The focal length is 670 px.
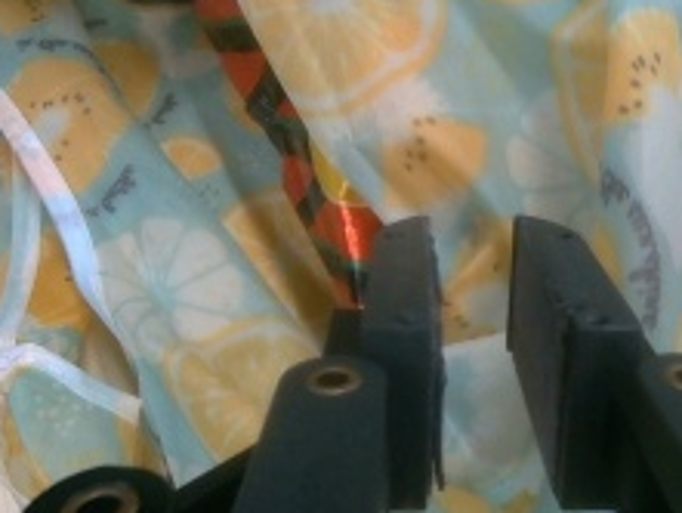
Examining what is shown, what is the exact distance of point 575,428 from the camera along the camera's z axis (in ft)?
0.244

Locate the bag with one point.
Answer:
(529, 88)

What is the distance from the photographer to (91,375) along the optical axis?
19.0cm

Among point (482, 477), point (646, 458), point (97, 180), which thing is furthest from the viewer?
point (97, 180)

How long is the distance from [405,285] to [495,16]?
104 millimetres

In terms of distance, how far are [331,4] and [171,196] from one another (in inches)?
2.78

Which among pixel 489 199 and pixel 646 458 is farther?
pixel 489 199

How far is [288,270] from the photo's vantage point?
203 mm

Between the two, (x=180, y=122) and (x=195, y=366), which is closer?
(x=195, y=366)

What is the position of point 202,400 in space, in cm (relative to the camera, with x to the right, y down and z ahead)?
(-3.4, 3.6, 17.3)

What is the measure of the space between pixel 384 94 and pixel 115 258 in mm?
83

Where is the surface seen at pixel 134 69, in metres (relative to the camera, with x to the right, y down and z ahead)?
(-0.072, -0.066, 0.242)

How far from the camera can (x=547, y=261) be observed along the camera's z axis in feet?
0.292

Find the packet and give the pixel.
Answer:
(276, 152)

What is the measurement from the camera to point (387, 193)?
161 mm

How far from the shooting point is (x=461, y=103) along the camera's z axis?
16.1 centimetres

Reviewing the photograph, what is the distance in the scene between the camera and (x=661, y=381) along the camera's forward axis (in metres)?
0.067

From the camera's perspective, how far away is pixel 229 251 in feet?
0.634
